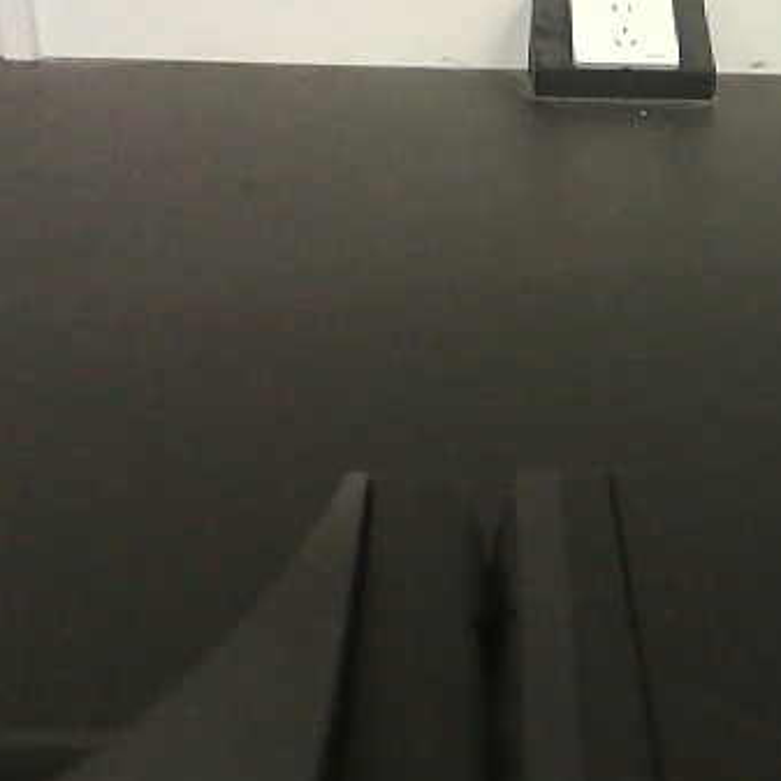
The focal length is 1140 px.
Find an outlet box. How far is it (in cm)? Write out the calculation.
Position in the image: (622, 24)
Edge pixels: (573, 28), (675, 28)
Size in pixels = 675 - 573 = 102 px
Actual size ~ 8.4 cm
Distance = focal length * actual size / size in pixels = 1140 * 8.4 / 102 = 93.9 cm
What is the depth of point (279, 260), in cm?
61.7
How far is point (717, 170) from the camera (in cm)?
76.9
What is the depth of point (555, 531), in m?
0.101
